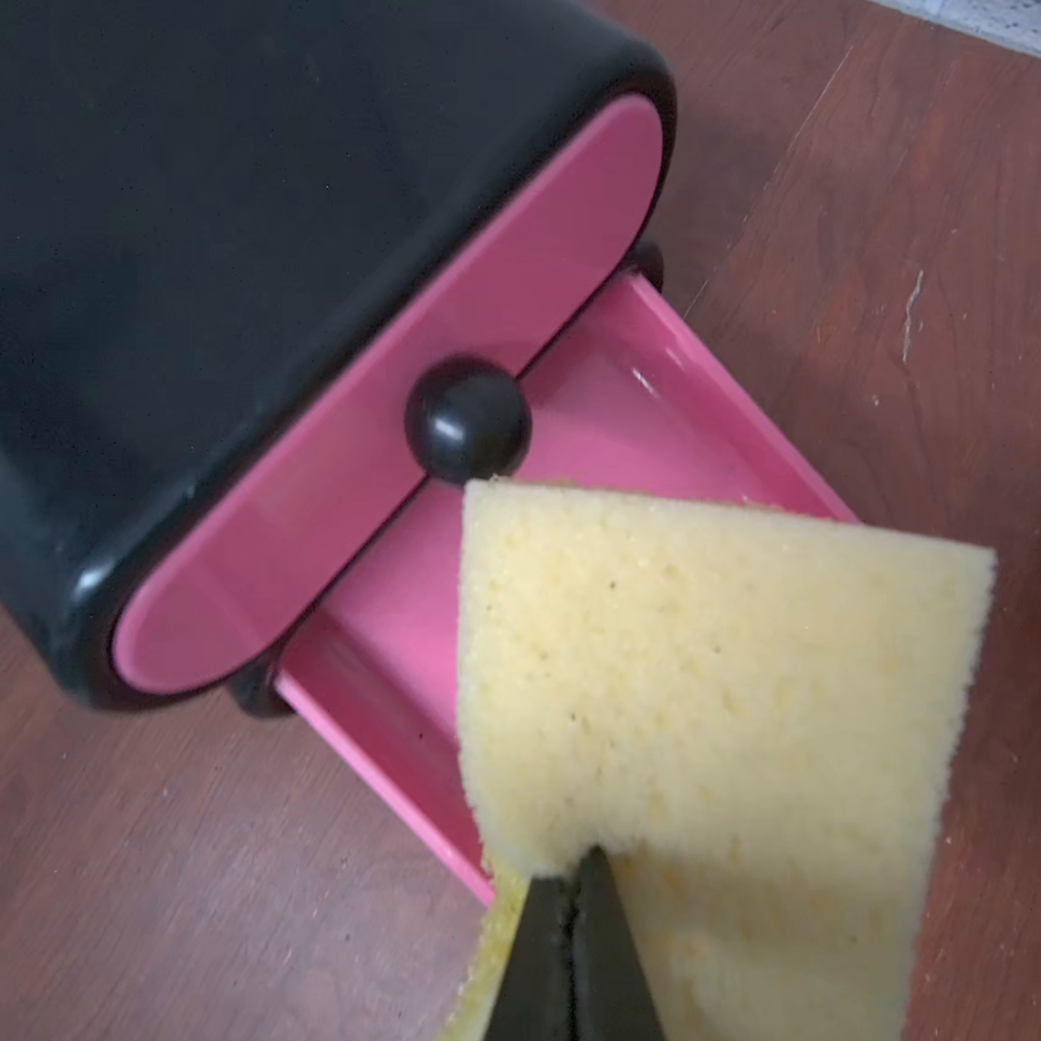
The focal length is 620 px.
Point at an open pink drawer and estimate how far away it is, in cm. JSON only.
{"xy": [384, 760], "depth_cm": 19.3}
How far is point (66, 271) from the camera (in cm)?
12.6
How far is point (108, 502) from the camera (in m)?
0.115
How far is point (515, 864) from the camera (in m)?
0.086
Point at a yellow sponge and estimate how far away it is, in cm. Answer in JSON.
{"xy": [706, 666], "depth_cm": 8.4}
